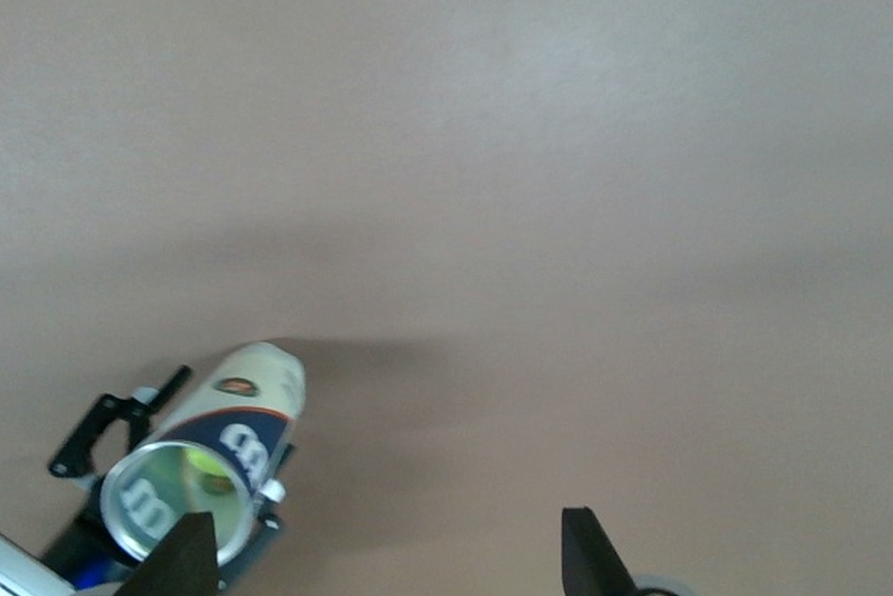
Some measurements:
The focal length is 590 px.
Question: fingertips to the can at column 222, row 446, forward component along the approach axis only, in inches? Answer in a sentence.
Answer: Projected onto the approach axis, the distance from the fingertips to the can at column 222, row 446 comes to 6.2 inches.

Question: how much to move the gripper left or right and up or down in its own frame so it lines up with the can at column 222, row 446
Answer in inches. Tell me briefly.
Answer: Go 4.0 inches to the left and 1.5 inches down.

